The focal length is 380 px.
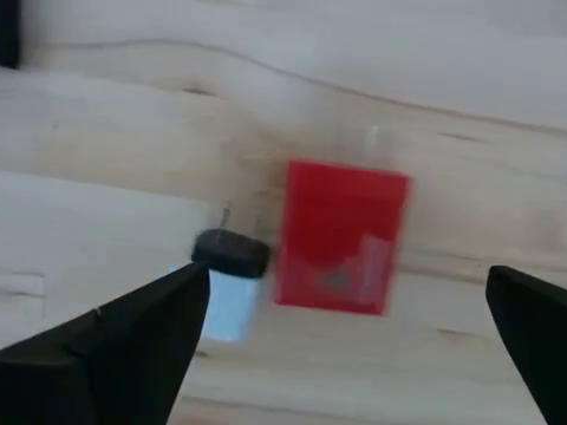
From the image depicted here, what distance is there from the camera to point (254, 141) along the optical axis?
16.5 cm

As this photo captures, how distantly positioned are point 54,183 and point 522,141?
0.204 m

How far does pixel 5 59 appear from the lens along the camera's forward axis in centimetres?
15.7

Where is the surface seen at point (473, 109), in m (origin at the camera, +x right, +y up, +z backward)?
(0.081, 0.044, -0.157)

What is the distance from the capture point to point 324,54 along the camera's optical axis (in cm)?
15.7

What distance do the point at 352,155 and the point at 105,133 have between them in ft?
0.345

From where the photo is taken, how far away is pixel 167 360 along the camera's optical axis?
8.4cm

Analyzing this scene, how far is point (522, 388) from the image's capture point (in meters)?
0.178

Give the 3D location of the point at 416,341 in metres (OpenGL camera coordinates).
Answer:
(0.063, -0.061, -0.177)

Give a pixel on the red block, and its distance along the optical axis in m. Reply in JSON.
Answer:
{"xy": [340, 237], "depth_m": 0.140}

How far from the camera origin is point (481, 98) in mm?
156

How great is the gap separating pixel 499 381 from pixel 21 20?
26.4 cm

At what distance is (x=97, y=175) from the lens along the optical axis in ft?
0.564

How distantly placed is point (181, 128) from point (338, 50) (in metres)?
0.073

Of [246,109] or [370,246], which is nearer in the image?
[370,246]

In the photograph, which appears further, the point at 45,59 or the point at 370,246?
the point at 45,59

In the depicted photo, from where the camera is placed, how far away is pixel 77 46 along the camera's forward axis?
16.3 cm
